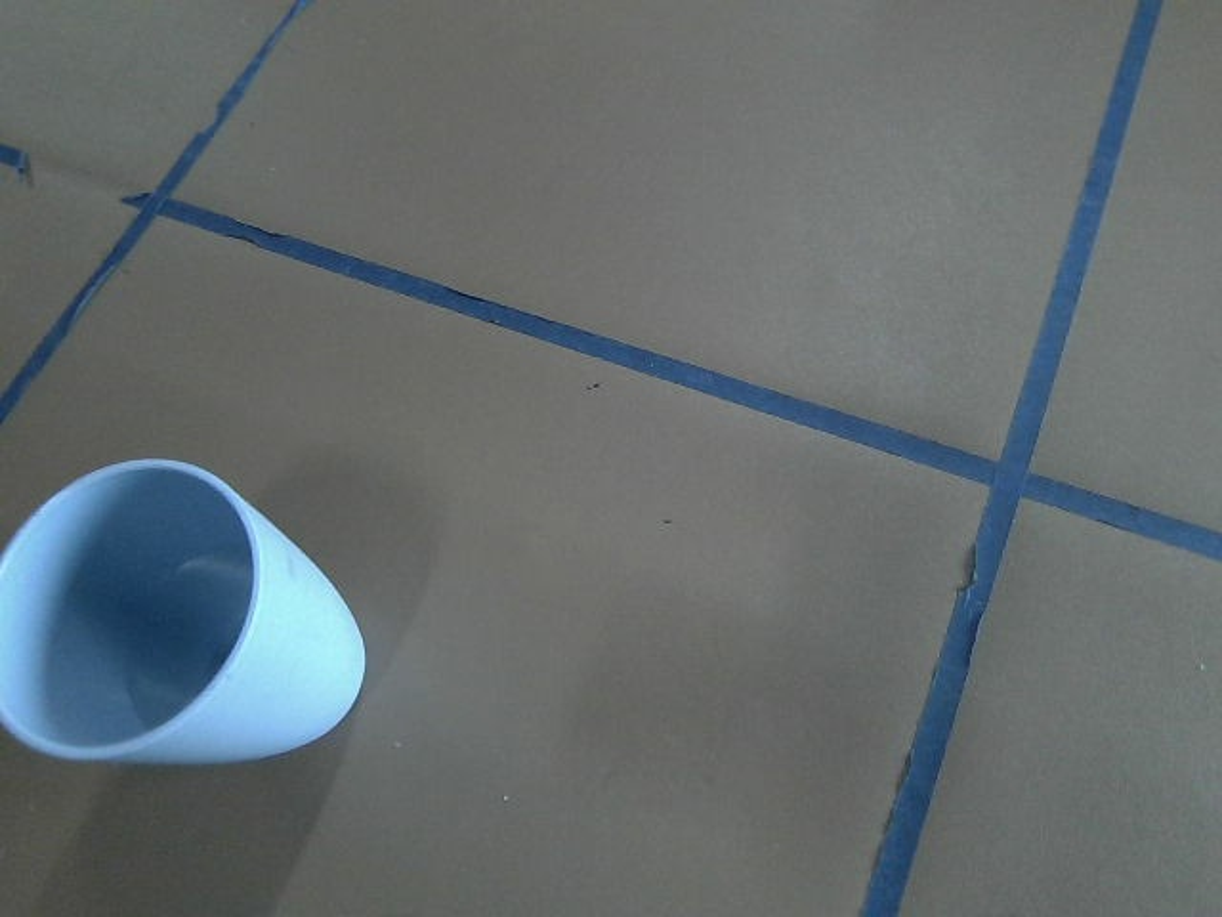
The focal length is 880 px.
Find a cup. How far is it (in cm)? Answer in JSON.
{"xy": [176, 635], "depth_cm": 30.2}
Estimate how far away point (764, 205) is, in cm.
37.8
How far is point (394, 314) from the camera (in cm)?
37.9
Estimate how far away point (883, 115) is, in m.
0.390
